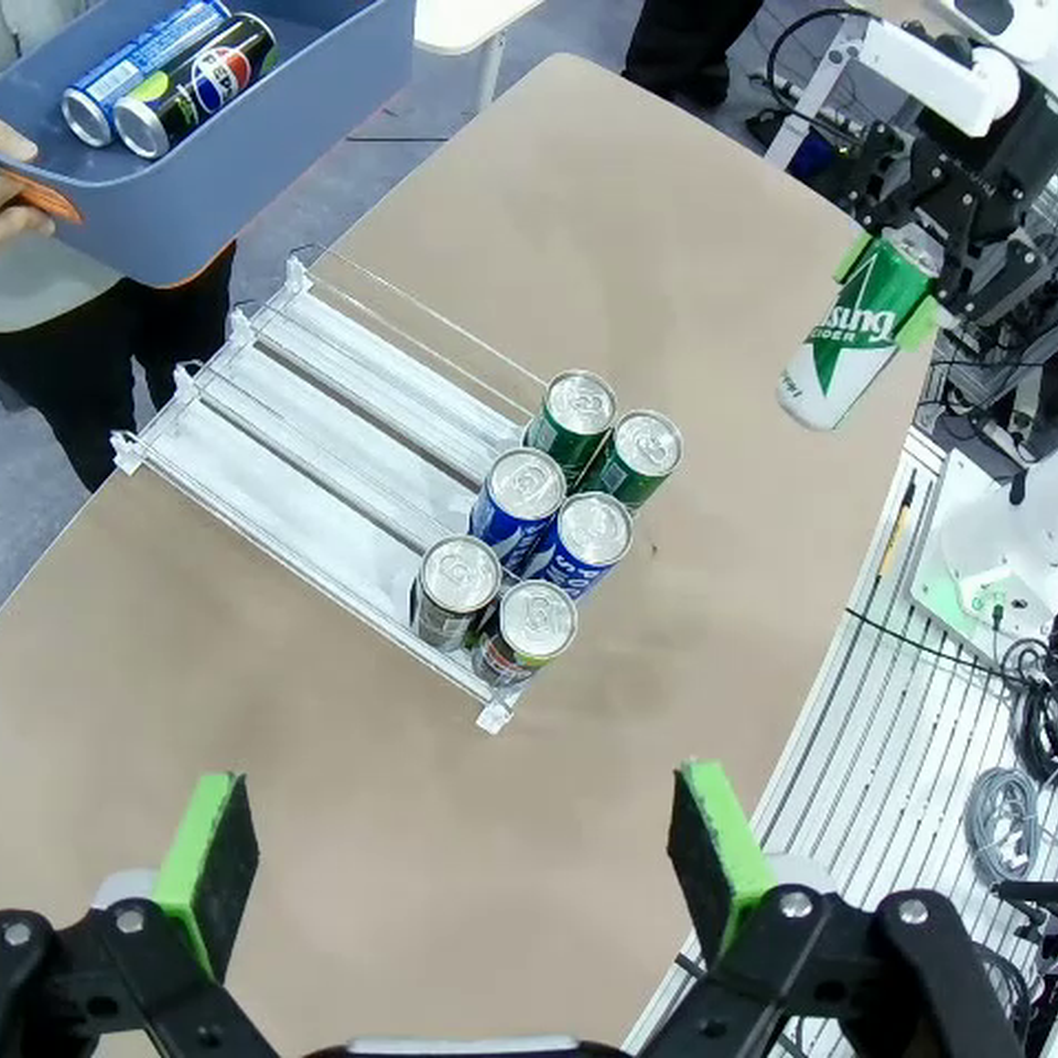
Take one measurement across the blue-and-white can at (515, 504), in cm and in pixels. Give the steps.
True span ≈ 4.8 cm
Edges: (484, 486), (548, 524)
Span in pixels = √((548 − 484)² + (524 − 486)²) = 74 px
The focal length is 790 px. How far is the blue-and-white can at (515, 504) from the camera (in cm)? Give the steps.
Depth = focal length × true span ÷ span in pixels = 790 × 4.8 ÷ 74 = 51.2 cm
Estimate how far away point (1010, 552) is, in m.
0.769
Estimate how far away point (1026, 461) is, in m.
1.874
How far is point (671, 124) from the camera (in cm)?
88.1
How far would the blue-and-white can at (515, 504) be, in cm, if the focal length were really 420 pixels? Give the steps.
Depth = focal length × true span ÷ span in pixels = 420 × 4.8 ÷ 74 = 27.2 cm
